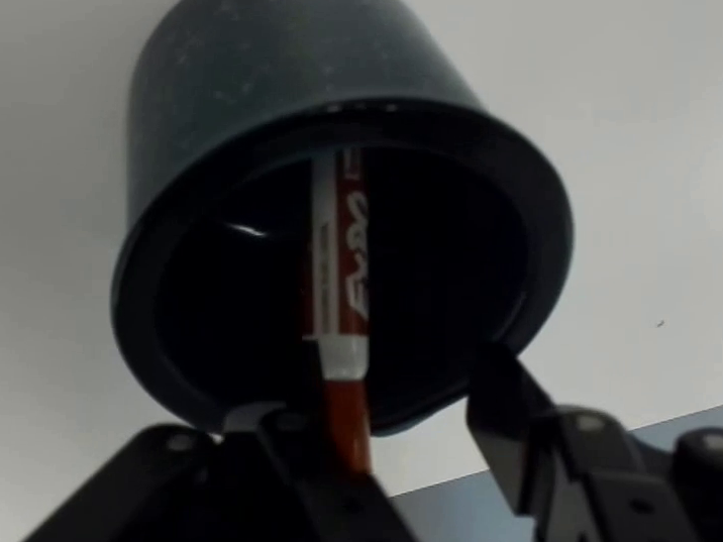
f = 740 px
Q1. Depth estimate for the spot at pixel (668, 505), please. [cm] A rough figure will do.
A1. approx. 10 cm

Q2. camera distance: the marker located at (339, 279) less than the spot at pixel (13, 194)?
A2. yes

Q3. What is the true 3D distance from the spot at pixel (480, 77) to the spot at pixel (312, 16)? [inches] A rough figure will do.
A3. approx. 3 in

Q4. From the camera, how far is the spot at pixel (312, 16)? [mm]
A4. approx. 165 mm

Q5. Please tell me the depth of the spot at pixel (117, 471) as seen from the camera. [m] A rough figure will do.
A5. approx. 0.11 m

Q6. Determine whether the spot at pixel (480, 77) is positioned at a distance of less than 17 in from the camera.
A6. yes

